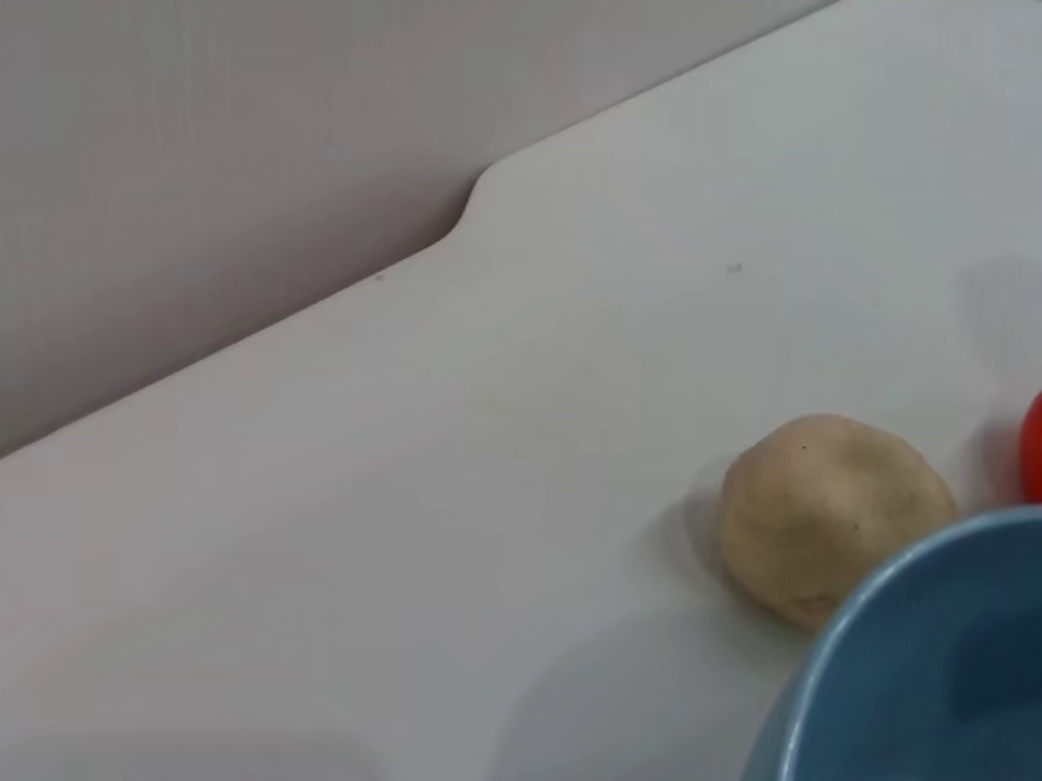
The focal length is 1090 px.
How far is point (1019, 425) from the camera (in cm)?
38.2
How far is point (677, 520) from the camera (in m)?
0.338
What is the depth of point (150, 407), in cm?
34.5
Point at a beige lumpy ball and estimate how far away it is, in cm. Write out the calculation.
Position in the image: (835, 515)
Opposite edges: (732, 582), (903, 441)
Apparent span = √((903 − 732)² + (582 − 441)²) = 222 px
Physical span ≈ 6.1 cm
Distance = focal length × physical span ÷ apparent span = 1090 × 6.1 ÷ 222 = 30.0 cm
